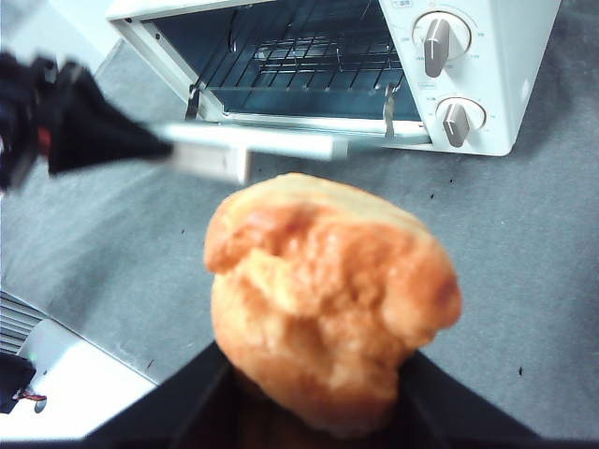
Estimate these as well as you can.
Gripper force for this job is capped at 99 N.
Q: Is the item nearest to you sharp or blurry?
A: Blurry
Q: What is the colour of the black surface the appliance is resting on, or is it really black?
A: Grey
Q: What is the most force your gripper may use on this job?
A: My gripper may use at most 99 N.
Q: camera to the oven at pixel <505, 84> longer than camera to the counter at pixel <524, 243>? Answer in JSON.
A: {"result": false}
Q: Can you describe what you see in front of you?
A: A white toaster oven with its door open sits at the top of a grey surface, with a wire rack visible inside. A golden-orange, bread-like item is close to me at the bottom of the view, and a dark gripper-like shape reaches in from the left near the oven door.
